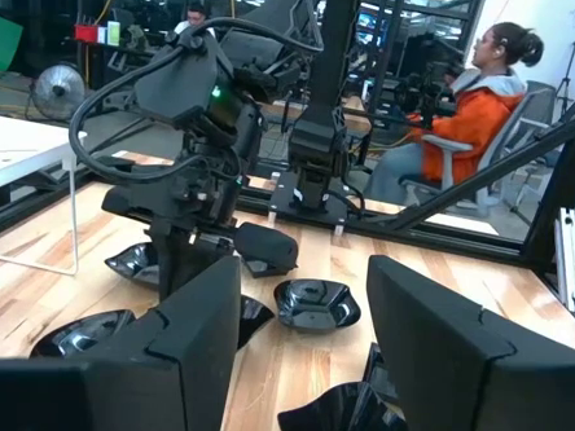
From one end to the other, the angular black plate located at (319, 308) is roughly 8.4 centimetres.
